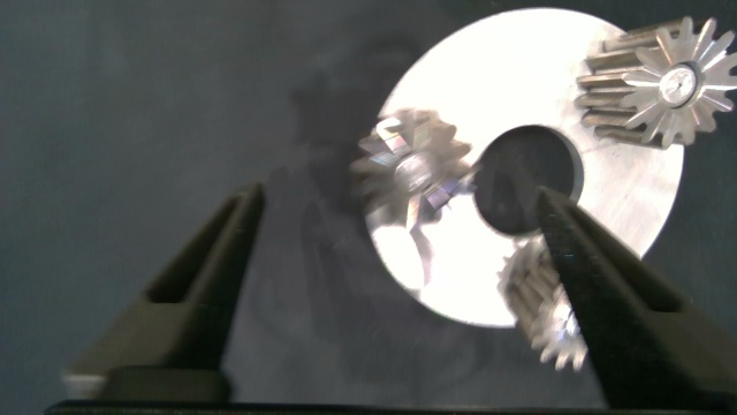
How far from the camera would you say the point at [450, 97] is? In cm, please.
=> 14.8 cm
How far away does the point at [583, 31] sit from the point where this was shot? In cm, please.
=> 14.2 cm
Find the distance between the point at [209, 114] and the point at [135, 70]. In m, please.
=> 0.032 m
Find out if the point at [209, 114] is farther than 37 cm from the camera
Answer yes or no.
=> no
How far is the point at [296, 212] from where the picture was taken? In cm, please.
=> 16.5 cm
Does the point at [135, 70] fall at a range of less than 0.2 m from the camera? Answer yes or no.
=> yes
